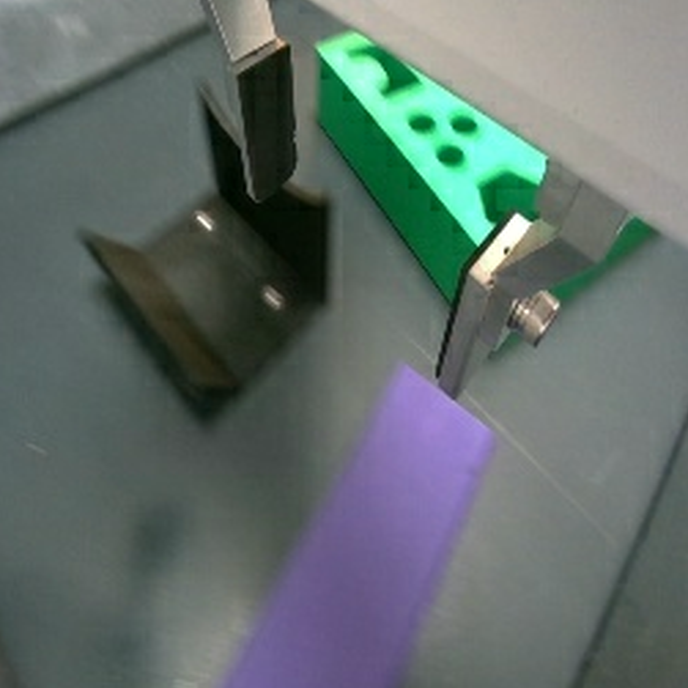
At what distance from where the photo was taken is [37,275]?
29.3 centimetres

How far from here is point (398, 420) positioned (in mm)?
224

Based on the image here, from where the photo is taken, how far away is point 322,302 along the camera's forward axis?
0.958 feet

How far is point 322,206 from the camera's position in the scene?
0.242 metres

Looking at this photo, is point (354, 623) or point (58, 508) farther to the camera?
point (58, 508)

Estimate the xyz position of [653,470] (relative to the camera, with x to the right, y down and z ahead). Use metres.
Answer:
(0.188, 0.057, 0.261)

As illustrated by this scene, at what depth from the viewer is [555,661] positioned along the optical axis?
0.696 ft

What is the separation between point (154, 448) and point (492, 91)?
23.4 centimetres

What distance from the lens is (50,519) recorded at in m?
0.224

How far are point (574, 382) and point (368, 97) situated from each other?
0.212 meters

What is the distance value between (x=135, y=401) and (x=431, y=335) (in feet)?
0.633

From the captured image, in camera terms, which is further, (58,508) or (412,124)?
(412,124)

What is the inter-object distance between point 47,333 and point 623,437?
37.2 centimetres

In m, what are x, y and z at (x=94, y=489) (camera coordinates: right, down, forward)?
(-0.138, 0.061, 0.232)

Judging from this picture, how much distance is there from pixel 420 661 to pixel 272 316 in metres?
0.173

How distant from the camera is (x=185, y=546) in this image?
0.223 m

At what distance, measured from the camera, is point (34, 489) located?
9.06 inches

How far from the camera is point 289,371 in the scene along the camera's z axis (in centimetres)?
27.4

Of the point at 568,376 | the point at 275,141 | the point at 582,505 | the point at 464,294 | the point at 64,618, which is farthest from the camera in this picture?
the point at 568,376

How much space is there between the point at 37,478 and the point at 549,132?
0.275 m

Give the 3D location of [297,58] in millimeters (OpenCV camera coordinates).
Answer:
(-48, -219, 433)

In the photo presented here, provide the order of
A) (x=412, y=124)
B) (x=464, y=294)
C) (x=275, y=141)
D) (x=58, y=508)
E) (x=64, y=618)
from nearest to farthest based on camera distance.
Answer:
(x=464, y=294), (x=275, y=141), (x=64, y=618), (x=58, y=508), (x=412, y=124)

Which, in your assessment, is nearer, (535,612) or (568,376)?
(535,612)
